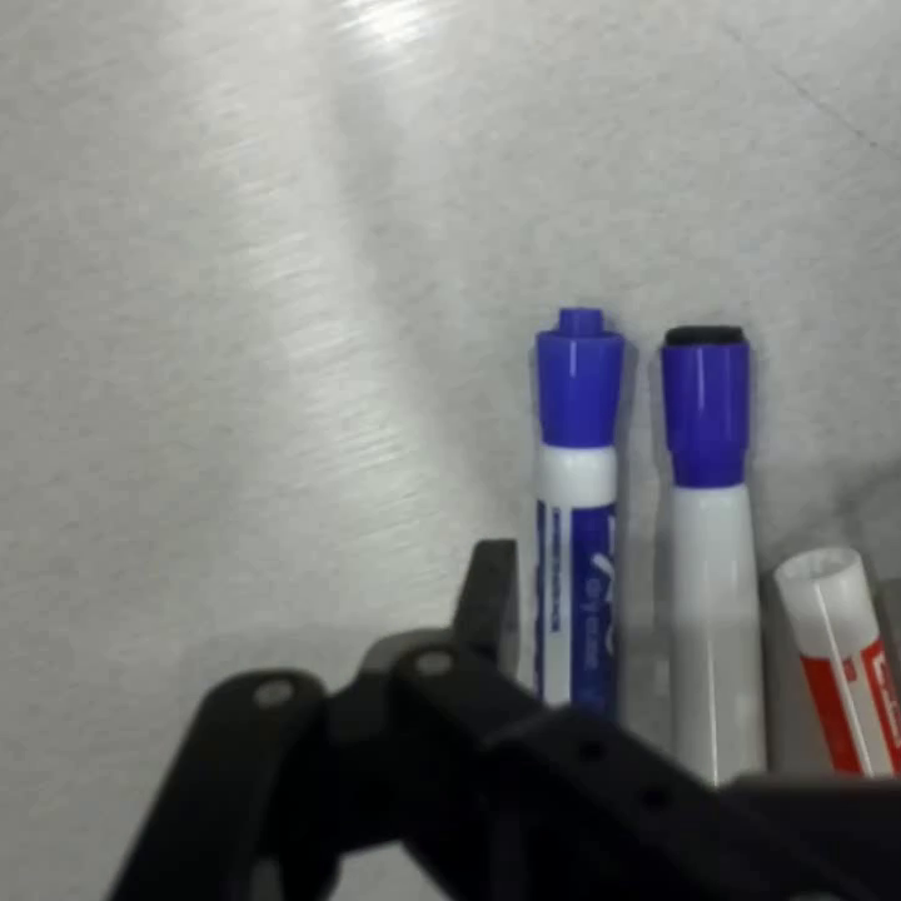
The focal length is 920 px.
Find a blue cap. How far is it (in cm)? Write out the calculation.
Pixel: (576, 348)
Opposite edges: (580, 308), (580, 447)
Size in the image = 447 - 308 = 139 px
Actual size: about 2.9 cm
Depth = focal length * actual size / size in the image = 920 * 2.9 / 139 = 19.2 cm
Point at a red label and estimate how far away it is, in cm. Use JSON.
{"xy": [815, 667], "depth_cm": 19.7}
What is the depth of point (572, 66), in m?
0.188
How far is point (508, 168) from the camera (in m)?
0.192
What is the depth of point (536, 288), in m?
0.197
